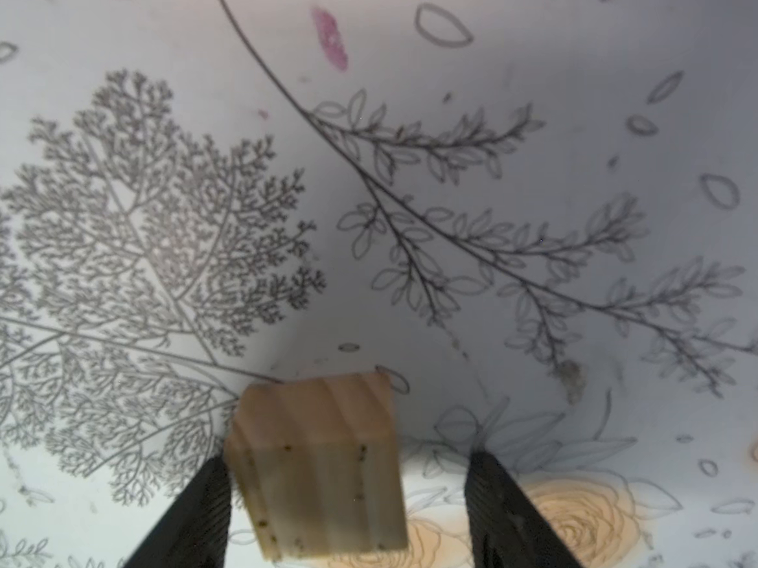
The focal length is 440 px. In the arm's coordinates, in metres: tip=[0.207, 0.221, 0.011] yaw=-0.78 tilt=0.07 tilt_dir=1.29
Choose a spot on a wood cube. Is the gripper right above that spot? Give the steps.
Wood cube: at (312, 432)
Where the gripper would land: (346, 480)
Error right in the picture ≈ -0.006 m
Error up in the picture ≈ 0.021 m
Picture right, in the arm's axes = (cos(yaw), sin(yaw)) = (cos(-0.78), sin(-0.78)) = (0.711, -0.703)
Picture up, in the arm's axes = (-sin(yaw), cos(yaw)) = (0.703, 0.711)
Move = error right · picture right + error up · picture up = -0.006 · (0.711, -0.703) + 0.021 · (0.703, 0.711) = (0.010, 0.019) m
Target = tip + move = (0.207, 0.221) + (0.010, 0.019) = (0.217, 0.240) m
Distance to move = √(0.010² + 0.019²) = 0.021 m
Lined up (within 0.02 m)? 0.021 ≥ 0.02, so no
